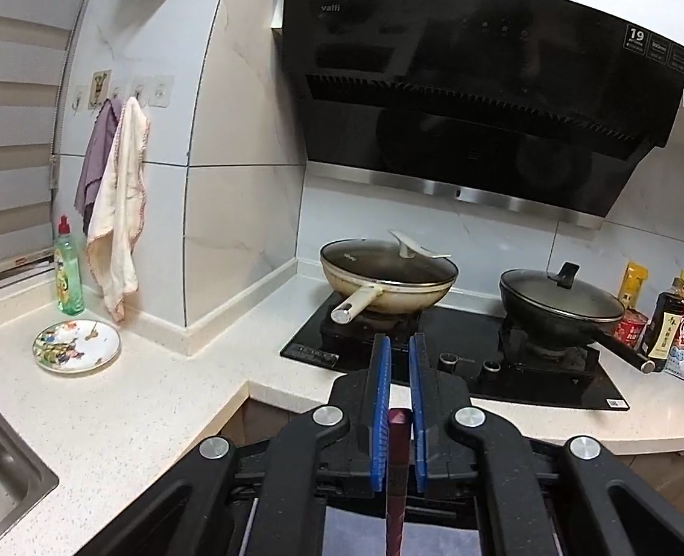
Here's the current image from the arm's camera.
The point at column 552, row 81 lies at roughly 57.1 centimeters from the camera.
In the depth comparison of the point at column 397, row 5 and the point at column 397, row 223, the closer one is the point at column 397, row 5.
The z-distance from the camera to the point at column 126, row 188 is 60.0 centimeters.
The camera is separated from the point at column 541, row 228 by 98.4 centimeters.
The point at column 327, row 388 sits 66.6 centimeters from the camera.
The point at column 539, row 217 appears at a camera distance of 97.6 centimeters.
